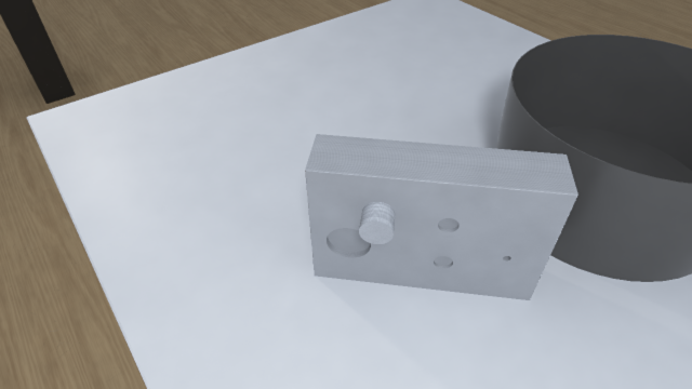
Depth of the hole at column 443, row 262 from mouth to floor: 0.3 centimeters
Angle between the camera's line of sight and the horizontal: 44 deg
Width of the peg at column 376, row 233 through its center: 2.6 centimeters
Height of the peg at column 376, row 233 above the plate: 2.0 centimeters
